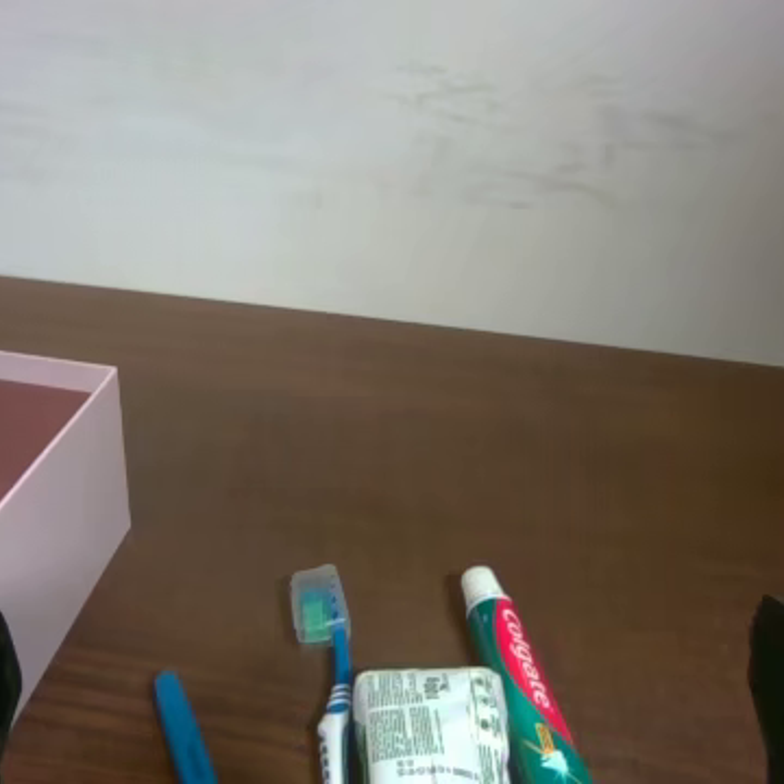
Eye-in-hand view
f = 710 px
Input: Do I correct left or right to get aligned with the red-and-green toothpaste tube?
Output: right
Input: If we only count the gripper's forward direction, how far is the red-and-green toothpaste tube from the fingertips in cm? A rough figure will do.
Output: 11
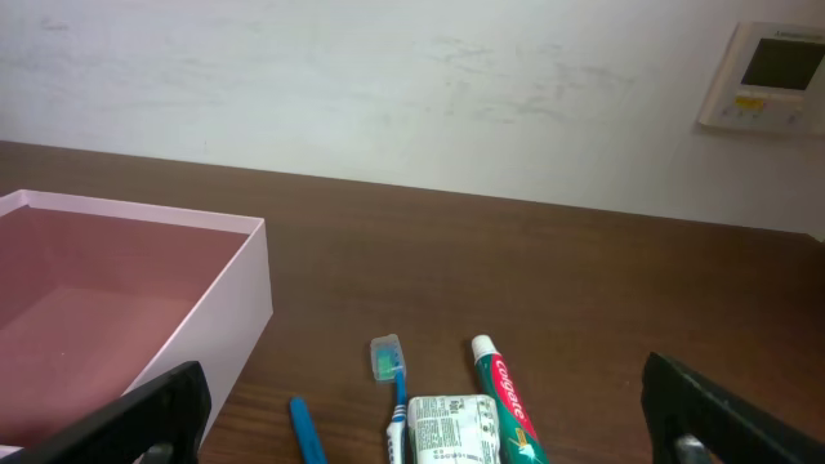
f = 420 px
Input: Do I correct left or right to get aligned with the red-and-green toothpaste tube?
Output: right
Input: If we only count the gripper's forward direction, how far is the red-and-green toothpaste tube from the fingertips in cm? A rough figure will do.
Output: 12
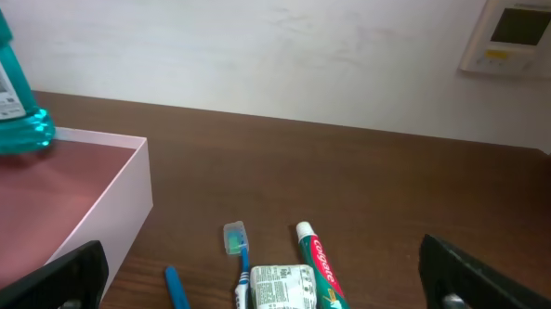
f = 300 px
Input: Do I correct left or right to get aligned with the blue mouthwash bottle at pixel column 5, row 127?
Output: left
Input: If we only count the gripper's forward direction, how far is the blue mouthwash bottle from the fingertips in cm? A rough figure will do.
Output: 19
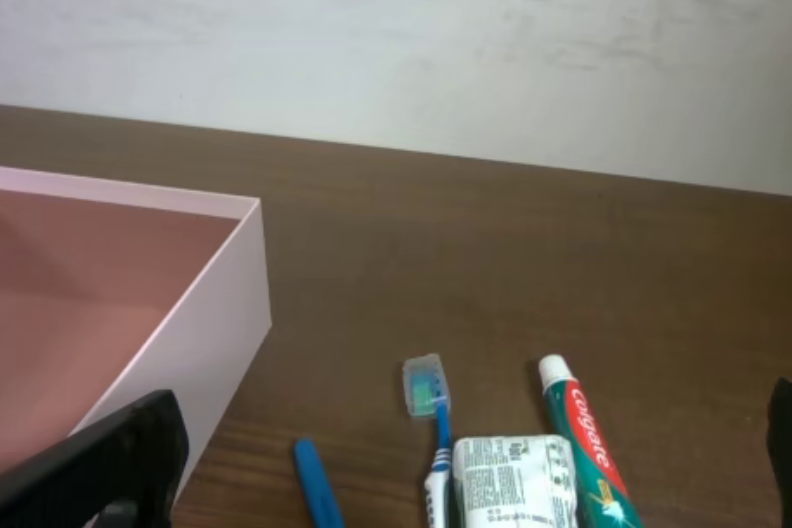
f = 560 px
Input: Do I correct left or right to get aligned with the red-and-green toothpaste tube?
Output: right
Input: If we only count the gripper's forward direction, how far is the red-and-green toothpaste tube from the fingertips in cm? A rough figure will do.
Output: 11
